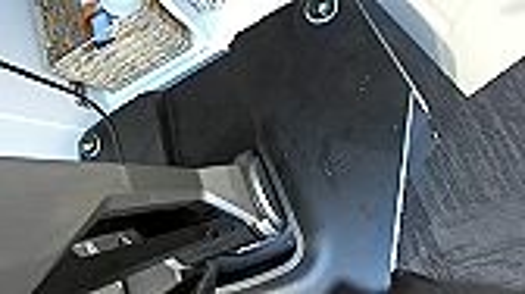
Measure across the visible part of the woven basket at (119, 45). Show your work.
True size ≈ 36.4 cm
Edge pixels: (45, 45), (189, 45)
Size in the image = 189 − 45 = 144 px
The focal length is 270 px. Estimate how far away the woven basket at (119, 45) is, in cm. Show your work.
Depth = focal length × true size / size in the image = 270 × 36.4 / 144 = 68.2 cm
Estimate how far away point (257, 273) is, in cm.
40.2
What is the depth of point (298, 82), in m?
0.452
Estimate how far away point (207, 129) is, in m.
0.537
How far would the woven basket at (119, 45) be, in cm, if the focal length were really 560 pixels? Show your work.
Depth = focal length × true size / size in the image = 560 × 36.4 / 144 = 141.6 cm
